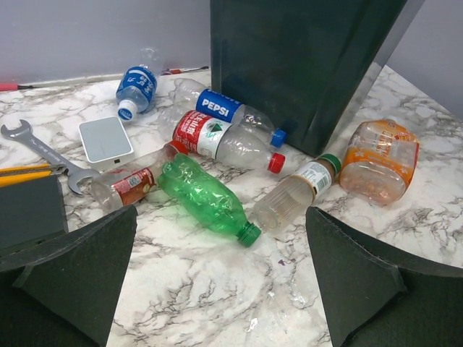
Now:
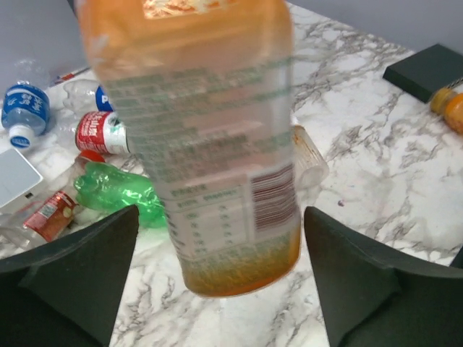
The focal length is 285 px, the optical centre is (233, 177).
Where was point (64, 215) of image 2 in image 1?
[143, 190]
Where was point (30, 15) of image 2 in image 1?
[170, 15]
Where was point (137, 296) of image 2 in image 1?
[179, 285]
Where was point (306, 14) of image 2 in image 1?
[404, 85]
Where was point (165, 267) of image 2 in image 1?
[210, 270]
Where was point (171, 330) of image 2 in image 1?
[199, 329]
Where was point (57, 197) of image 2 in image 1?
[144, 173]
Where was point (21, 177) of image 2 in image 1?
[116, 143]
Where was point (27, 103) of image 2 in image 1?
[142, 84]
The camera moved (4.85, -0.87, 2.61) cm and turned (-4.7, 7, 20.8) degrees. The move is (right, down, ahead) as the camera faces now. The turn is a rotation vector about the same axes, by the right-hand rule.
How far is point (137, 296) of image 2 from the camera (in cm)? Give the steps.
In image 1: (179, 285)
Lens distortion: small
Corrected for the turn = (179, 285) rotated by (4.7, -7, -20.8) degrees = (183, 280)
Disparity in x = 183 - 137 = 46 px
Pixels from centre = 183 - 233 = -50 px
Depth = (focal length * move right - pixels from centre * move ahead) / disparity = (285 * 4.85 - (-50) * 2.61) / 46 = (1382.25 - (-130.5)) / 46 = 1512.75 / 46 = 32.9 cm
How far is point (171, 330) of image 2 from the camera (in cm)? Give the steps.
In image 1: (199, 329)
Lens distortion: small
Corrected for the turn = (199, 329) rotated by (4.7, -7, -20.8) degrees = (217, 310)
Disparity in x = 217 - 171 = 46 px
Pixels from centre = 217 - 233 = -16 px
Depth = (focal length * move right - pixels from centre * move ahead) / disparity = (285 * 4.85 - (-16) * 2.61) / 46 = (1382.25 - (-41.76)) / 46 = 1424.01 / 46 = 31.0 cm
